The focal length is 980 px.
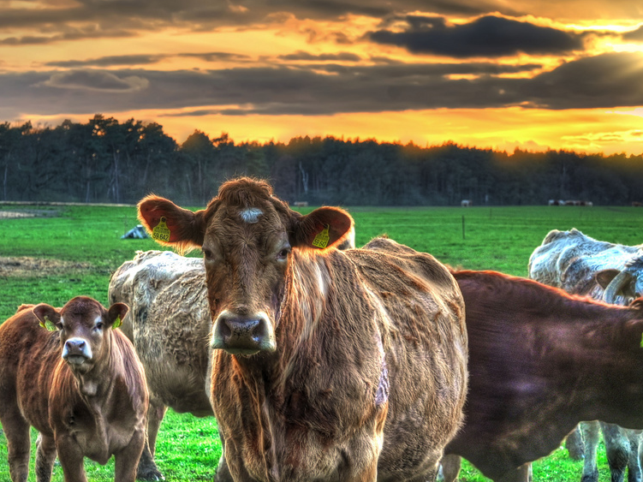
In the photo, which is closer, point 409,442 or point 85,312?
point 409,442

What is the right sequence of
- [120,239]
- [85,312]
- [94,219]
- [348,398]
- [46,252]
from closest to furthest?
[348,398] → [85,312] → [46,252] → [120,239] → [94,219]

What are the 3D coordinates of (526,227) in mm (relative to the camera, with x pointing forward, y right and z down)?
(73527, 15483, -1024)

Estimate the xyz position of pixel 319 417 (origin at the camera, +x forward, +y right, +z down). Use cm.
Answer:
(633, -1, 113)

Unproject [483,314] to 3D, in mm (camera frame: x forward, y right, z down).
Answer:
(8726, 1449, 660)

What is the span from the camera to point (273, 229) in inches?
239

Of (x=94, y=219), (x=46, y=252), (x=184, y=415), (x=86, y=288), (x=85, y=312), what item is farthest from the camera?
(x=94, y=219)

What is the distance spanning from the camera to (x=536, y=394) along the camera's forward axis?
8.24 metres

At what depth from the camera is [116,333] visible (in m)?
10.5

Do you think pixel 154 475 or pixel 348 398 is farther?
pixel 154 475

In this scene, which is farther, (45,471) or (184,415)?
(184,415)

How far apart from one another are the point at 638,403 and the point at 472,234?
56.0 metres

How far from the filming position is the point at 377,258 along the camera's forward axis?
26.9 ft

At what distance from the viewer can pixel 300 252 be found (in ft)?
21.6

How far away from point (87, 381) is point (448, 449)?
3.67 metres

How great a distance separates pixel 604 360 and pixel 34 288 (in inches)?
1075

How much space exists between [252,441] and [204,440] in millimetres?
9221

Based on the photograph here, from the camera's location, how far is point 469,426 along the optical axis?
8.19 meters

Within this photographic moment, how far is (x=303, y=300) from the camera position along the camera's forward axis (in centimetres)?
644

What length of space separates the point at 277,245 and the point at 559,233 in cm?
1110

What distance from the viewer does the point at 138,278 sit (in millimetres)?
13116

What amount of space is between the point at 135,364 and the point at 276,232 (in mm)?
4968

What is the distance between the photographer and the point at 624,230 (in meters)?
72.0
